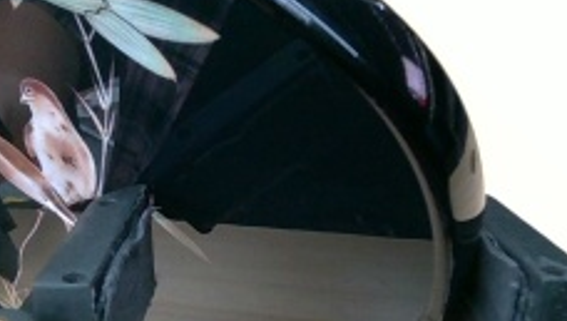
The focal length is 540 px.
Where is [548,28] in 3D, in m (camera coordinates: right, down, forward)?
(0.170, -0.085, 0.365)

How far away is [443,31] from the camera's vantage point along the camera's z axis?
0.388 m

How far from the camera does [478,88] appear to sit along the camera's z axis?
34.1 cm

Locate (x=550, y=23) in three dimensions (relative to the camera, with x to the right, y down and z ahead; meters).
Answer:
(0.173, -0.088, 0.368)

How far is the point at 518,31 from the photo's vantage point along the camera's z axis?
370mm

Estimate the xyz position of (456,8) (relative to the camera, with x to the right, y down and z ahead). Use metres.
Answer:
(0.123, -0.108, 0.402)

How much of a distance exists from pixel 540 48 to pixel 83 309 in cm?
35.4

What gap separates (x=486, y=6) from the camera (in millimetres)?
396

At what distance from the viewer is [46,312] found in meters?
0.066

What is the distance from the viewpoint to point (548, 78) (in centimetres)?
33.5

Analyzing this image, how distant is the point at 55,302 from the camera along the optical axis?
0.216 ft

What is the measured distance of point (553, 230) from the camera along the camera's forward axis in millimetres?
265

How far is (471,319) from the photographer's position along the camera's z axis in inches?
3.31
